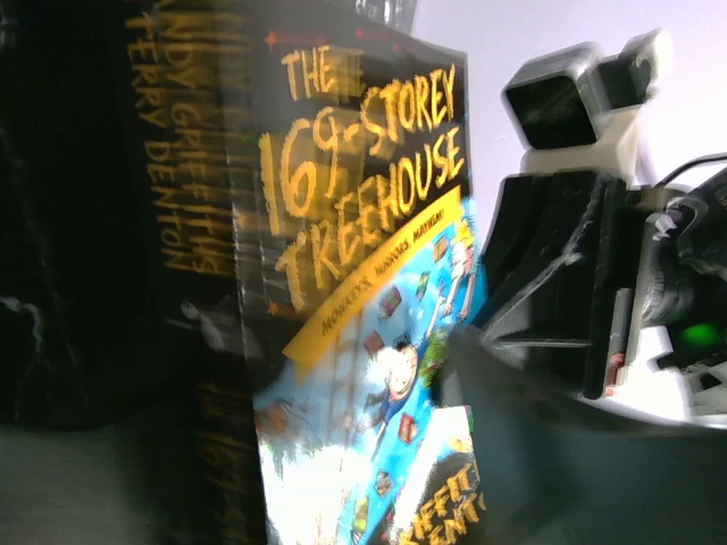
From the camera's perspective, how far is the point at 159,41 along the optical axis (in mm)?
76

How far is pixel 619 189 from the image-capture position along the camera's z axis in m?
0.191

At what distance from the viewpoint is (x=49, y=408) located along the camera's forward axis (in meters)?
0.094

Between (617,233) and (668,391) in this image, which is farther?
(668,391)

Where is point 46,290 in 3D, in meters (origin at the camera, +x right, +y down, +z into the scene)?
(-0.062, 0.003, 0.085)

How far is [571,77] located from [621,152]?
0.139ft

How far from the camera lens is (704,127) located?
519mm

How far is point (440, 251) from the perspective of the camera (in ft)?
0.516

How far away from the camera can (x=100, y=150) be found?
0.082m

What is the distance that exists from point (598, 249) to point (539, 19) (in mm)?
417

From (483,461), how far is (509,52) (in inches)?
20.92

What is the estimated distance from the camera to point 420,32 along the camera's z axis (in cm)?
51.3

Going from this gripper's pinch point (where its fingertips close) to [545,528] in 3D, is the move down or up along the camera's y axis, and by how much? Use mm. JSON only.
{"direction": "down", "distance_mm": 20}

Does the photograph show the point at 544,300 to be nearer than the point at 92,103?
No

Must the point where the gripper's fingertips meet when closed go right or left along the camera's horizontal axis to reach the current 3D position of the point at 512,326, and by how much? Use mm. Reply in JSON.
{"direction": "right", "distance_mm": 63}

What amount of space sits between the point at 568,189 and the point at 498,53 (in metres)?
0.394

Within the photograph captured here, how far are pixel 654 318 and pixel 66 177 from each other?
273 mm

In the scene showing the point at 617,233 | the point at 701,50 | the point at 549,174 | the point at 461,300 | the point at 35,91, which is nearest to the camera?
the point at 35,91

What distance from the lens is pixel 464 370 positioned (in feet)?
0.370

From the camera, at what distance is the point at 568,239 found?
186mm

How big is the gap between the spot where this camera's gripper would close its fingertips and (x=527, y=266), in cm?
8.4

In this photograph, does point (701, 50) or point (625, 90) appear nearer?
point (625, 90)

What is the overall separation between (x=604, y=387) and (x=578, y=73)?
0.139 m

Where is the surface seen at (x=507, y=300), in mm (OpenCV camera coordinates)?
(58, 10, 179)

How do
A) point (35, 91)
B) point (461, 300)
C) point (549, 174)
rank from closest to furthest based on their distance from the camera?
1. point (35, 91)
2. point (461, 300)
3. point (549, 174)

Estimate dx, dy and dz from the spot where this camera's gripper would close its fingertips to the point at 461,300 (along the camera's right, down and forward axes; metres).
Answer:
(0.040, -0.010, 0.024)

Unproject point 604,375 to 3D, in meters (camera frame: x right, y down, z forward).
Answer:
(0.104, 0.043, 0.190)
